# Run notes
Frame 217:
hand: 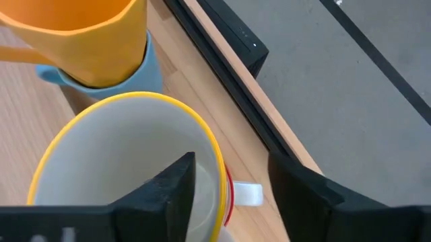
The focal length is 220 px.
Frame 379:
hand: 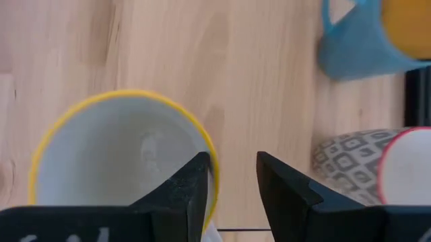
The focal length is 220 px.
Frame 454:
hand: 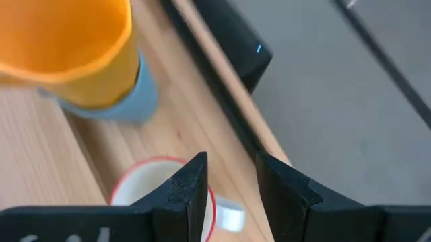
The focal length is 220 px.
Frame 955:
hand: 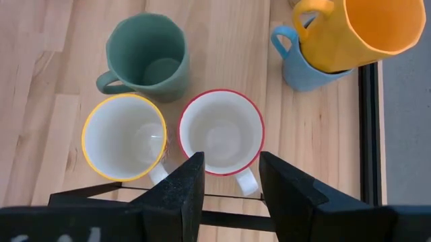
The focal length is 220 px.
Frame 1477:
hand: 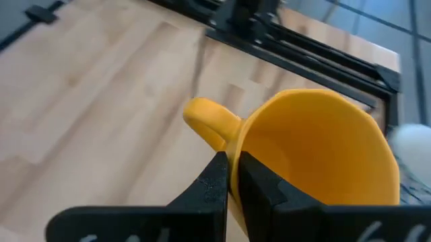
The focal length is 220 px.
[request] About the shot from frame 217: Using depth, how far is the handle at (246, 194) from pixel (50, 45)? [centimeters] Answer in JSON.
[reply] {"estimate_cm": 16.3}
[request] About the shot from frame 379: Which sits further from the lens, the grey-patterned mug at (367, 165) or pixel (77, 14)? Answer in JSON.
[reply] {"estimate": "pixel (77, 14)"}
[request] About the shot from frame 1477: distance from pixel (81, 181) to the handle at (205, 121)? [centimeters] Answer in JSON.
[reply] {"estimate_cm": 28.0}
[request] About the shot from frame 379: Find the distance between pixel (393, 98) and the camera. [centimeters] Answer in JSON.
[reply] {"estimate_cm": 29.2}
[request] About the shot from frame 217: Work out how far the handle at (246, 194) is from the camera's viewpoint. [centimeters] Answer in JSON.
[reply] {"estimate_cm": 16.7}
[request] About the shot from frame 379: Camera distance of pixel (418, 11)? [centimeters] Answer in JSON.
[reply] {"estimate_cm": 16.2}
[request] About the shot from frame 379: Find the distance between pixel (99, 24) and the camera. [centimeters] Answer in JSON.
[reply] {"estimate_cm": 24.4}
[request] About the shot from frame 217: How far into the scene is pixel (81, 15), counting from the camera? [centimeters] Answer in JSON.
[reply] {"estimate_cm": 18.4}
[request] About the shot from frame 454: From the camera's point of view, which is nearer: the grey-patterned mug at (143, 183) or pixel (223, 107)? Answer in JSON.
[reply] {"estimate": "grey-patterned mug at (143, 183)"}
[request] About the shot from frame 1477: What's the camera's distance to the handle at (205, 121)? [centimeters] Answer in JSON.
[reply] {"estimate_cm": 12.1}
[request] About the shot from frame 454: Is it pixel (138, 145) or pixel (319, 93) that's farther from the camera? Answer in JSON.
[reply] {"estimate": "pixel (319, 93)"}
